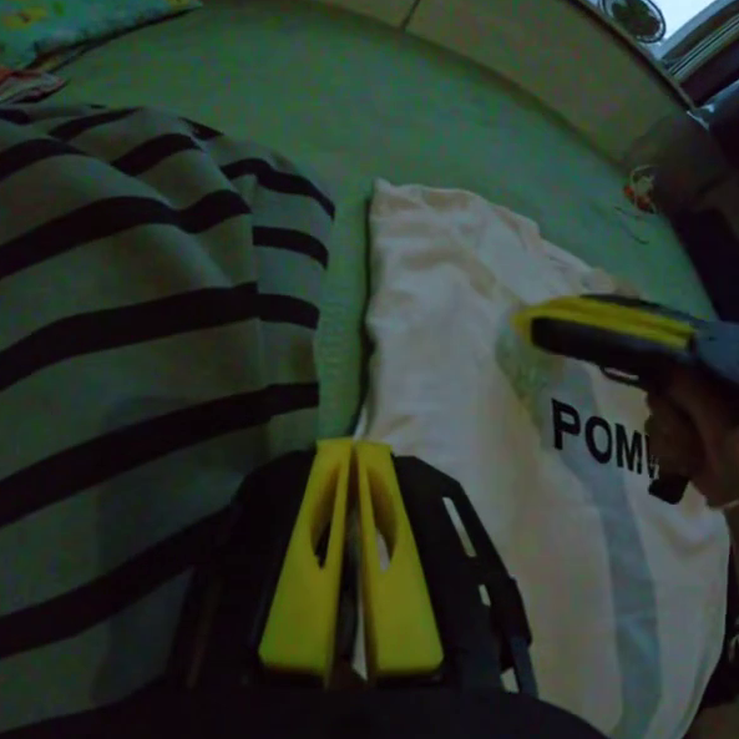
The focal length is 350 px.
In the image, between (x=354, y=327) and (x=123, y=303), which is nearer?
(x=123, y=303)

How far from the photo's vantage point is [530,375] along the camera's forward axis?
16.43 inches

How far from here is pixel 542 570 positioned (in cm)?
32.1

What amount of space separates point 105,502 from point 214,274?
0.124 m

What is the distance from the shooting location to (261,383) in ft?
0.601

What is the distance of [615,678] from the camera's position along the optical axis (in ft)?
0.932

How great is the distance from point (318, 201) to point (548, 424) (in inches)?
13.93

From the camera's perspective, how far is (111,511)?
12.2cm

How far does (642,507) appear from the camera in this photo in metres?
0.418

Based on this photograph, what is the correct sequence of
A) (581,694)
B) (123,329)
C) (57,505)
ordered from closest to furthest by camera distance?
(57,505) → (123,329) → (581,694)

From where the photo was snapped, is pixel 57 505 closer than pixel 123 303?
Yes

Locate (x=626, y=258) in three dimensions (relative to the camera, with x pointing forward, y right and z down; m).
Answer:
(0.840, 0.712, -0.357)

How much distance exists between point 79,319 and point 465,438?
316 mm

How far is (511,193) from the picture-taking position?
0.660m

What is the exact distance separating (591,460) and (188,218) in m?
0.507

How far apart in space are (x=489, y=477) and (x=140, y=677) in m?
0.332

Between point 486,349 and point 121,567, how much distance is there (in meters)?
0.393

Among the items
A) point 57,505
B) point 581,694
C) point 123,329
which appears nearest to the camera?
point 57,505

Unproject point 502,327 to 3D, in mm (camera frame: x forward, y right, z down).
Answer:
(425, 165, -58)

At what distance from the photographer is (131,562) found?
120 mm

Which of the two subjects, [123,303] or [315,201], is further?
[315,201]

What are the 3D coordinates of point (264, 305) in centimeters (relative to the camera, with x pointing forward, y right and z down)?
(20.4, -6.1, -3.9)

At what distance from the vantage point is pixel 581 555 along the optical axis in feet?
1.144
